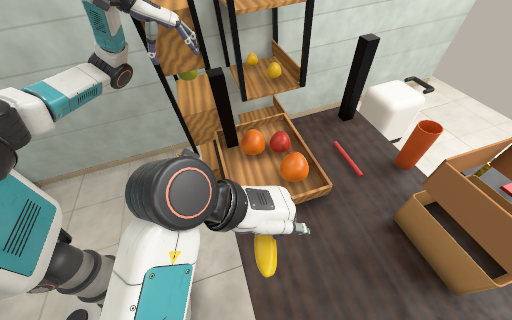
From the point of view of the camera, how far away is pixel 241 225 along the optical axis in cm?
25.6

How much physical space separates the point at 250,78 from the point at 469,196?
1.250 meters

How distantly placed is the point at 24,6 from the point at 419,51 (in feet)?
9.473

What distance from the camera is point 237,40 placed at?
964mm

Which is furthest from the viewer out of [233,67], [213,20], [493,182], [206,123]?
[233,67]

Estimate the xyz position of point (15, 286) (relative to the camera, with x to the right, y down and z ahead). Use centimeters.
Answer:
(-46.3, 24.4, 39.8)

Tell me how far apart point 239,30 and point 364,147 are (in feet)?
3.824

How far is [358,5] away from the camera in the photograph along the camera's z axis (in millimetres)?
1503

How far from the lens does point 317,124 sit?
845 millimetres

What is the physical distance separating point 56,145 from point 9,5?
0.931 meters

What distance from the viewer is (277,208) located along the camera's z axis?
0.288m

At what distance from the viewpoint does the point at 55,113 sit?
1.753 ft

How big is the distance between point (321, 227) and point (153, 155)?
1.794 m

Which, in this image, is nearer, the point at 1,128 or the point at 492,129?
the point at 1,128

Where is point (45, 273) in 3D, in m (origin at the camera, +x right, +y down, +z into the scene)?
(-0.495, 0.267, 0.487)

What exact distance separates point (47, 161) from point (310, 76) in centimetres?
229.7

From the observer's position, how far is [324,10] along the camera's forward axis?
1.460 meters

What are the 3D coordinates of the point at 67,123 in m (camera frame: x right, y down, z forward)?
(-1.371, -0.266, 1.505)

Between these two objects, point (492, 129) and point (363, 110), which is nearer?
point (363, 110)

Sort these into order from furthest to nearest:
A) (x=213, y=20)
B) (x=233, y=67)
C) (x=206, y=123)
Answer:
1. (x=233, y=67)
2. (x=213, y=20)
3. (x=206, y=123)

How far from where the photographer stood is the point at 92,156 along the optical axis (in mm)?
1762

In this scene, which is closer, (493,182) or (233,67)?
(493,182)

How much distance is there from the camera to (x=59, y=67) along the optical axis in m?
1.254
